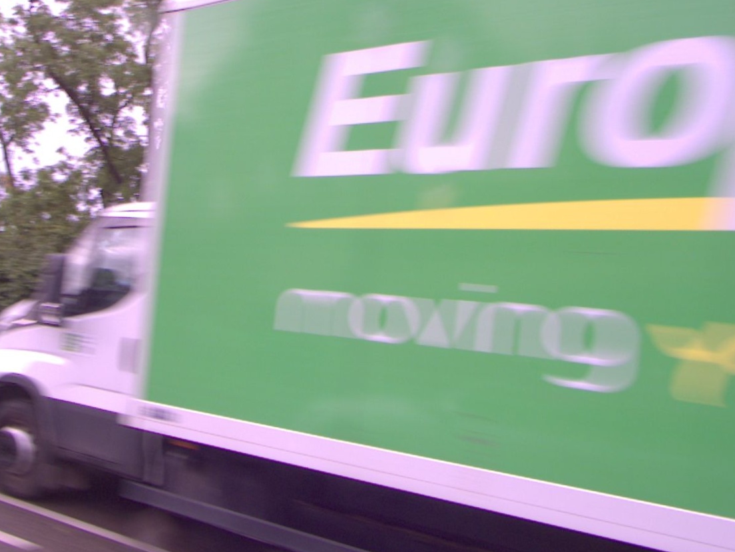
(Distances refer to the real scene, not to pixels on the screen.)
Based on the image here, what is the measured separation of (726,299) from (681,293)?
0.14m

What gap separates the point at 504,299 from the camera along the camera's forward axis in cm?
295

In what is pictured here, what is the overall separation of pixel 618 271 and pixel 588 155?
0.48 m

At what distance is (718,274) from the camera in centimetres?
264

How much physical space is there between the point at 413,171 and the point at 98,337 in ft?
8.30

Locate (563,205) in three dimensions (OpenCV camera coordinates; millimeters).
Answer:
(792, -273, 2882)

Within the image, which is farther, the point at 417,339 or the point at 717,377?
the point at 417,339

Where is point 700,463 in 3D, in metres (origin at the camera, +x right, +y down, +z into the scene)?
(1.21, 0.67, 2.57)

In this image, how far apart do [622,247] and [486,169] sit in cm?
65

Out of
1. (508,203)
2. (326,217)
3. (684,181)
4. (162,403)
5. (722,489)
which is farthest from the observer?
(162,403)

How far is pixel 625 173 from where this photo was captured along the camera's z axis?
2822mm

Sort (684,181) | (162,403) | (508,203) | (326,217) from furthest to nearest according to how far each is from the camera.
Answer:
(162,403) → (326,217) → (508,203) → (684,181)

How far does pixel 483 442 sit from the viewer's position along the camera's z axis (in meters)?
2.87

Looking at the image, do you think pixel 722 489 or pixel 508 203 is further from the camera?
pixel 508 203

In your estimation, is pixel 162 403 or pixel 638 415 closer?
pixel 638 415

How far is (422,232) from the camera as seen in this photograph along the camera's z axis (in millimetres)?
3125

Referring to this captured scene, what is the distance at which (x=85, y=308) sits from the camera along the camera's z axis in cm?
451

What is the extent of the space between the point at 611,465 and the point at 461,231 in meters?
1.12

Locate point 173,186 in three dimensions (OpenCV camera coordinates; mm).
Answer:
(-1152, -512, 3812)

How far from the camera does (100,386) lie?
4259mm

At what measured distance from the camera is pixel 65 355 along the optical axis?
14.5 feet

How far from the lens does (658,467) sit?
2.62m

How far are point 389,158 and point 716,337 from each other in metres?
1.54
